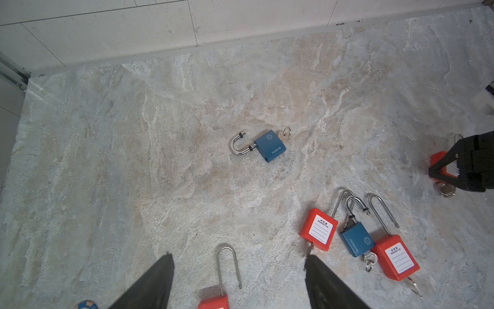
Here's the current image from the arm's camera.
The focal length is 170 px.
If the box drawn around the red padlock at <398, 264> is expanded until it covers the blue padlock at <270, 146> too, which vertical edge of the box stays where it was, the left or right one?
right
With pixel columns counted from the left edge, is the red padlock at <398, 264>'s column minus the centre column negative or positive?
positive
